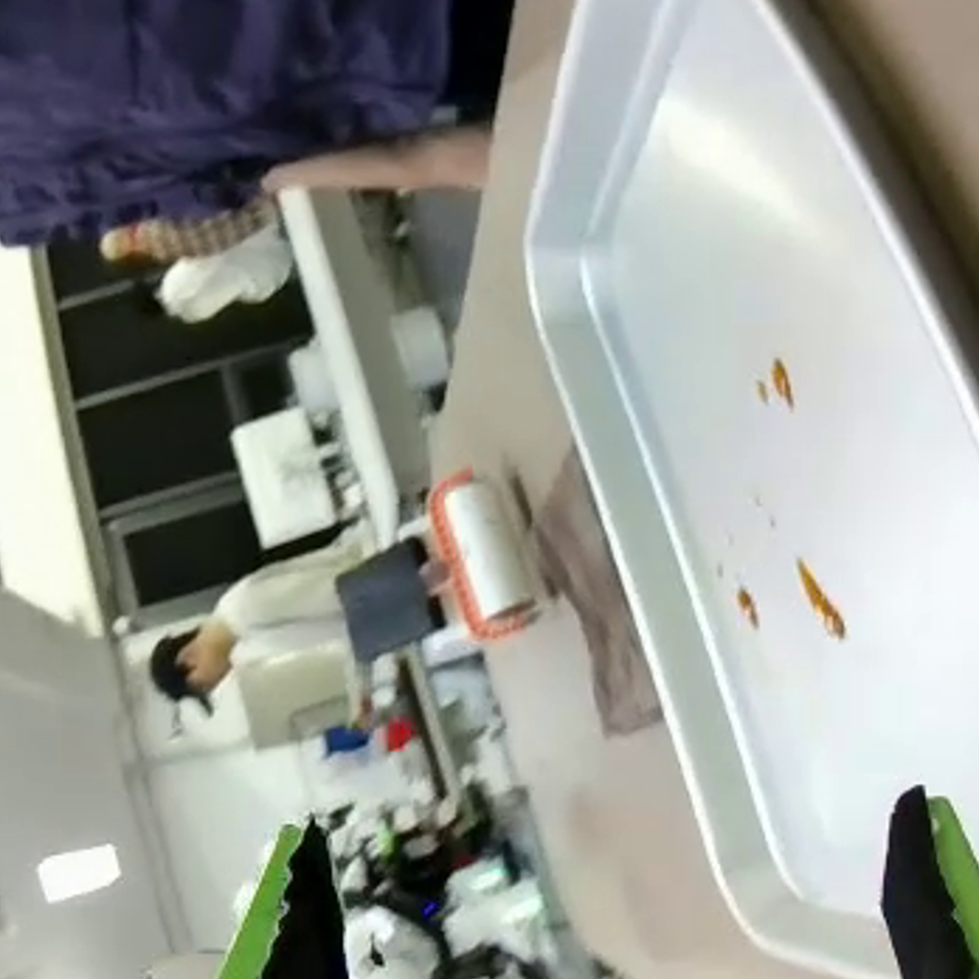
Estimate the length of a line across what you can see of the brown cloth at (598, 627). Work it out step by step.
Actual size ≈ 16.6 cm
Edge pixels: (552, 488), (632, 729)
Size in the image = √((632 − 552)² + (729 − 488)²) = 254 px
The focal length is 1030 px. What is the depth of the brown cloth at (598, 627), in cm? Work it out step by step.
Distance from the camera = focal length × actual size ÷ size in the image = 1030 × 16.6 ÷ 254 = 67.3 cm
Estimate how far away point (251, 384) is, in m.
6.180
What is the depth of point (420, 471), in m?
2.033
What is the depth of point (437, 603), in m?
0.828
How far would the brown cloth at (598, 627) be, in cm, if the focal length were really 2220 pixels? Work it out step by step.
Distance from the camera = focal length × actual size ÷ size in the image = 2220 × 16.6 ÷ 254 = 145.1 cm
